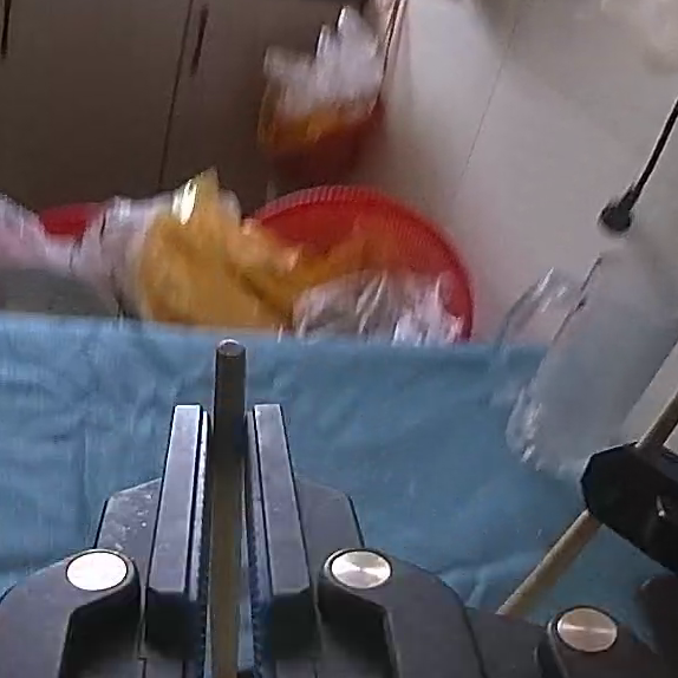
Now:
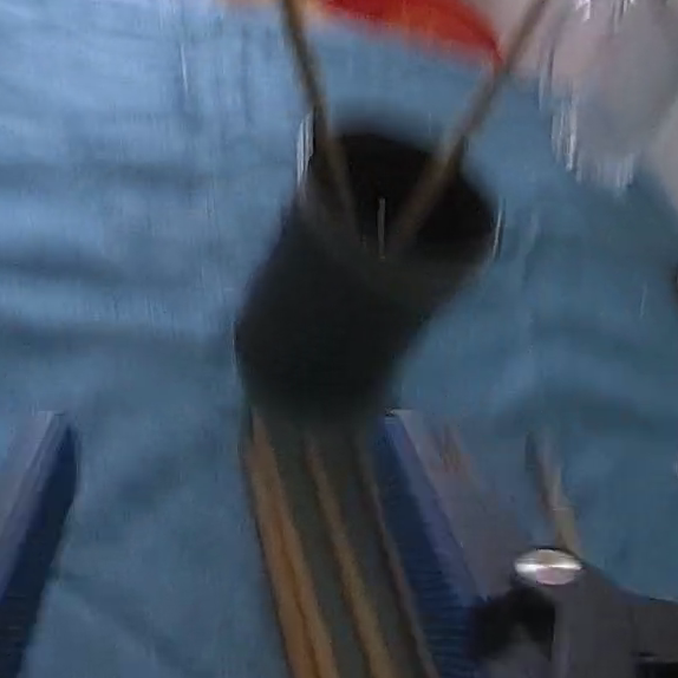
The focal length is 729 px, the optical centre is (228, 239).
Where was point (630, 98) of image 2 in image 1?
[594, 393]
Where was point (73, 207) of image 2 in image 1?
out of view
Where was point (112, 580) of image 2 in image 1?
out of view
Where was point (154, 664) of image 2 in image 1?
out of view
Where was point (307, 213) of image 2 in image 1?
out of view
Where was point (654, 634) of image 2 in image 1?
on the gripper
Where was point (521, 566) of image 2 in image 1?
on the gripper
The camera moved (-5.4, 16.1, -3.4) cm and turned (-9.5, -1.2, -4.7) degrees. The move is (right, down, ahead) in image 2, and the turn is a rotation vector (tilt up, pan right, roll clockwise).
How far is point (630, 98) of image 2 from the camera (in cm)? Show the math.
Match in image 1: (594, 393)
Lens distortion: too large to triangulate
Estimated depth: about 49.6 cm
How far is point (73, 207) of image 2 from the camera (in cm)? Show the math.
Match in image 1: out of view, so can't triangulate
Estimated depth: about 35.4 cm
